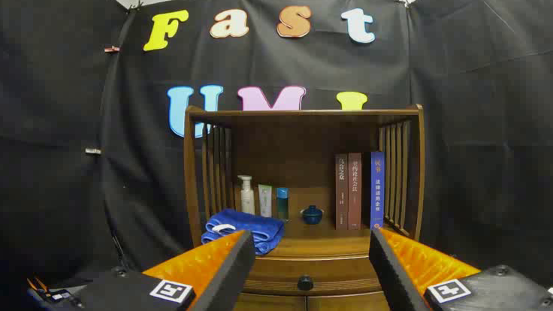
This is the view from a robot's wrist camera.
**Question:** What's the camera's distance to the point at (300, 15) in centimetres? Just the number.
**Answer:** 120.3

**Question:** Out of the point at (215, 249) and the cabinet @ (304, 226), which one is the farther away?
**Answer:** cabinet @ (304, 226)

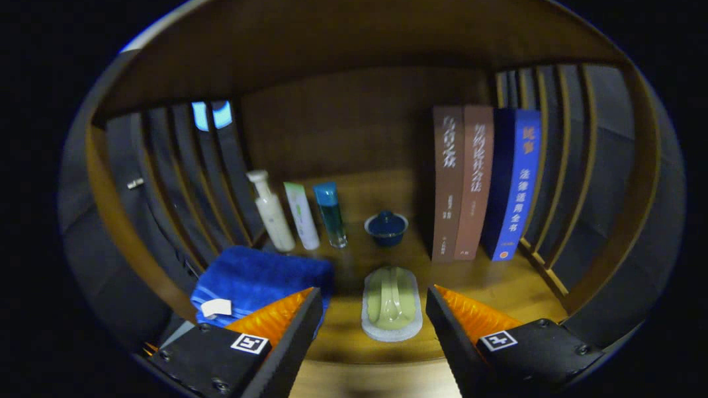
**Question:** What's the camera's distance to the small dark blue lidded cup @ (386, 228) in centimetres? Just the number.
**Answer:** 35.5

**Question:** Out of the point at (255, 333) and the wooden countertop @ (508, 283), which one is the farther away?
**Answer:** wooden countertop @ (508, 283)

